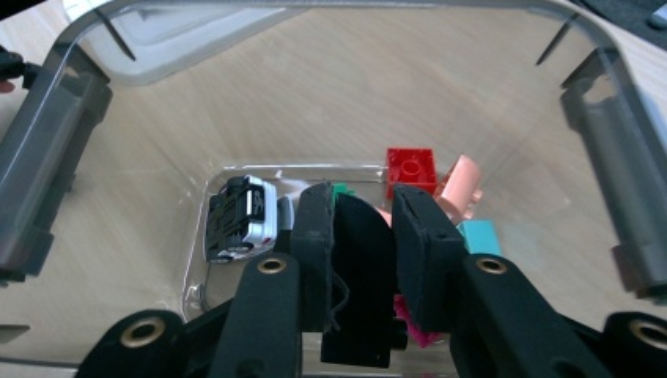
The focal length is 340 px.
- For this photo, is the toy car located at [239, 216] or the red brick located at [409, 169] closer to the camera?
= toy car
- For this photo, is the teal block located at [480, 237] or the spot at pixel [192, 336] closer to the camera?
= spot at pixel [192, 336]
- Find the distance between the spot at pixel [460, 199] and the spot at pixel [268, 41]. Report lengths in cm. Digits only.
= 23.8
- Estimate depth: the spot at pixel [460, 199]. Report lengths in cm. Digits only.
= 20.1
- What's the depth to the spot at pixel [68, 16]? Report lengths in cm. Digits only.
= 34.9
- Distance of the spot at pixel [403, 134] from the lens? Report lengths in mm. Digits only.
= 278
